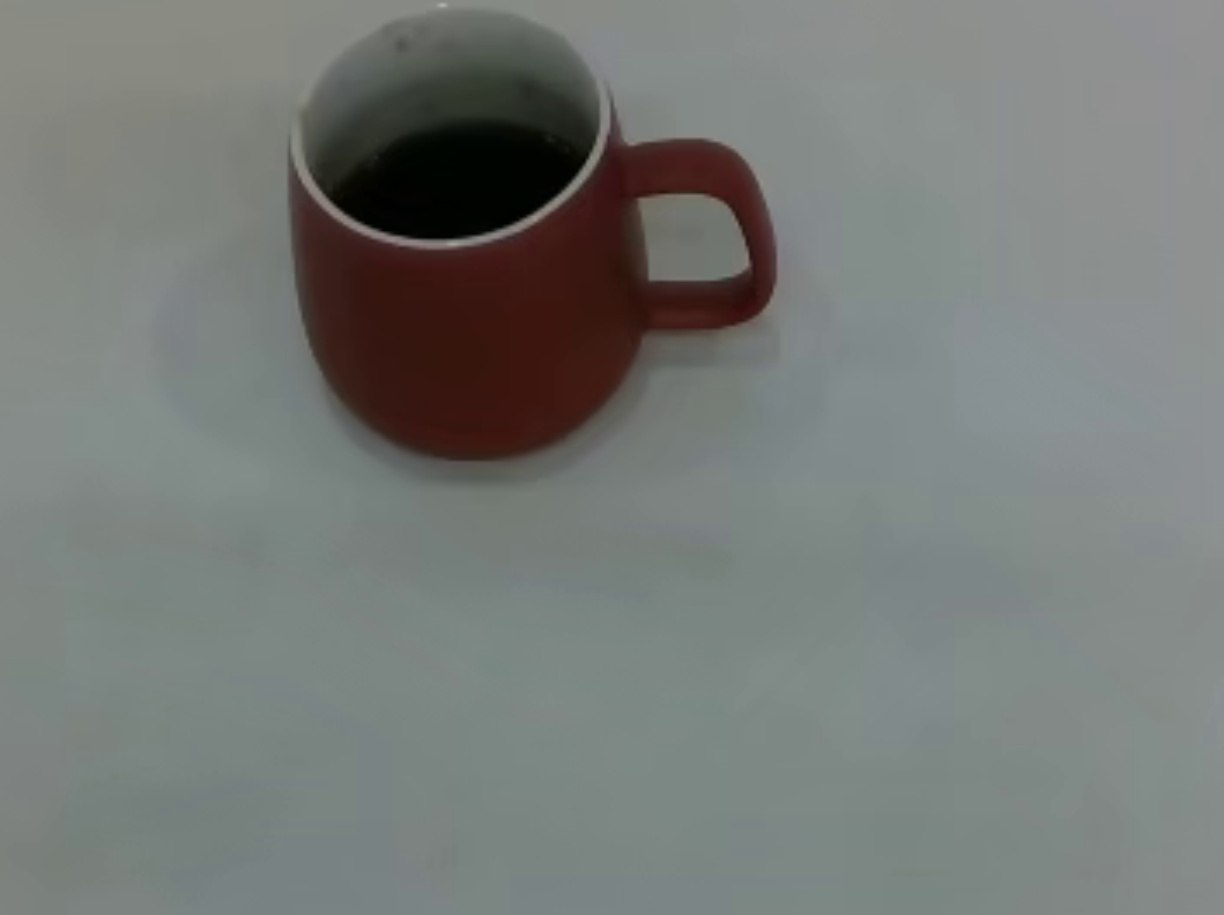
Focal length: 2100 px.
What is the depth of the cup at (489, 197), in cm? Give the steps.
Physical span: about 11.1 cm
Endpoints: (383, 30), (613, 393)
Span in the image = sqrt((613 - 383)^2 + (393 - 30)^2) = 430 px
Depth = focal length * physical span / span in the image = 2100 * 11.1 / 430 = 54.2 cm
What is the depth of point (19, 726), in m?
0.544
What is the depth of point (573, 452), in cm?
57.5
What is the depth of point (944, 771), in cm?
52.3
